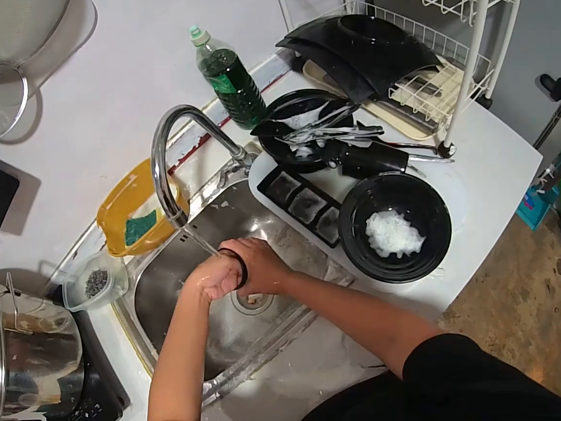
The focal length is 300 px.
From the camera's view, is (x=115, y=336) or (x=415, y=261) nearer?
(x=415, y=261)

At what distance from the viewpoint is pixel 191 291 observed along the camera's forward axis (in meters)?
0.437

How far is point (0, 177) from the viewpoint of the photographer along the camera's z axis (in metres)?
0.325

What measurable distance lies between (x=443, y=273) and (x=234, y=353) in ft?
1.549

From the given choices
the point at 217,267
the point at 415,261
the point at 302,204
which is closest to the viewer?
the point at 415,261

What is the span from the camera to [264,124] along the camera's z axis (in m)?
0.537

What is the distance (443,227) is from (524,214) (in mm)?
1263

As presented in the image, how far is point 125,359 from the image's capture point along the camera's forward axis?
0.503 meters

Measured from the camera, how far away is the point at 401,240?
0.447 metres

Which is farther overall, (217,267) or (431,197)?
(217,267)

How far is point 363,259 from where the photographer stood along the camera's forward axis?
0.420 metres

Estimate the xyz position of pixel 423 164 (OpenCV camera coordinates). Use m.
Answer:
(0.258, -0.086, 0.496)

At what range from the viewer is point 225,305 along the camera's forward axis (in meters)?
0.685

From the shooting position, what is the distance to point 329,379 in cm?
40.7

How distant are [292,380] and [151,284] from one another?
1.522ft

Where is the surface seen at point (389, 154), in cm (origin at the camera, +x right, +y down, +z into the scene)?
(17.7, -9.2, 46.0)

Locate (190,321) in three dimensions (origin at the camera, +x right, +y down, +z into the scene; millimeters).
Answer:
(-130, 161, 404)

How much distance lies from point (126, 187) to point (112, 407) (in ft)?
1.490

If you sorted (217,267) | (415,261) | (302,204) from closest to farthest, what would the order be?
(415,261), (217,267), (302,204)

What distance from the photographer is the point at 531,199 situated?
3.758 ft

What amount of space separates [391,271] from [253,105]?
41.2cm

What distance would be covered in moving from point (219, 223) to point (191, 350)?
1.206 feet
